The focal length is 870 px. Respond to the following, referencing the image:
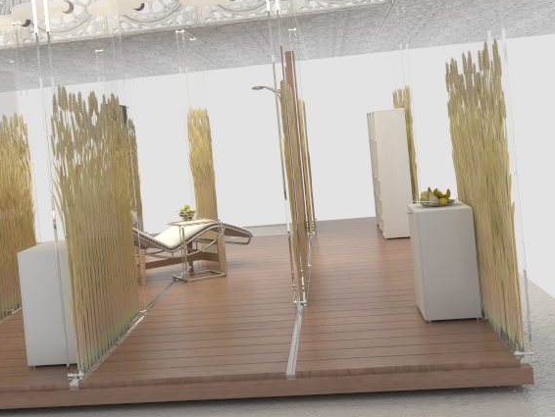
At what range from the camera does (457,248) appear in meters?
5.79

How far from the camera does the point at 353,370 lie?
16.1ft

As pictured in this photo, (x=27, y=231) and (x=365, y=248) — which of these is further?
(x=365, y=248)

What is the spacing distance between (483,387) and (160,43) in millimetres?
8785

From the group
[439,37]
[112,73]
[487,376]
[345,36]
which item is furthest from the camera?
[439,37]

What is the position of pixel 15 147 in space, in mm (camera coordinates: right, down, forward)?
(-2349, -540, 7607)

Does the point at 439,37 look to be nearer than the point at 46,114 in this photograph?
No

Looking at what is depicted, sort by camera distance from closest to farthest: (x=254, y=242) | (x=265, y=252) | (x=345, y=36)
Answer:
(x=265, y=252) < (x=254, y=242) < (x=345, y=36)

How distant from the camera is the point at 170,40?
40.4 ft

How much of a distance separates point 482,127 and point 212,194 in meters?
6.32

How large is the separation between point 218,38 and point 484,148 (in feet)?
26.6

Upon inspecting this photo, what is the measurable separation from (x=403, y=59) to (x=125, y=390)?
6530mm

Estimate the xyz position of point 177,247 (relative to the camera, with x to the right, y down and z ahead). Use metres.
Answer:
(-1.03, 0.41, 8.99)

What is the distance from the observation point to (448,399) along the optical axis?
15.7 ft

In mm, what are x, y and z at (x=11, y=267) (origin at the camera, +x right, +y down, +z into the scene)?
(-2280, 509, 7328)

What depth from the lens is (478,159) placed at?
17.8ft

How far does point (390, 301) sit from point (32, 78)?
1147cm

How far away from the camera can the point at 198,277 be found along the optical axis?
27.9ft

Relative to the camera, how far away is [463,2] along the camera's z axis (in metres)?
5.36

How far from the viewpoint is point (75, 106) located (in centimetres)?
529

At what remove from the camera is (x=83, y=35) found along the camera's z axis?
5.59 meters

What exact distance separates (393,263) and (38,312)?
3.98 m

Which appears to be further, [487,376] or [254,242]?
[254,242]
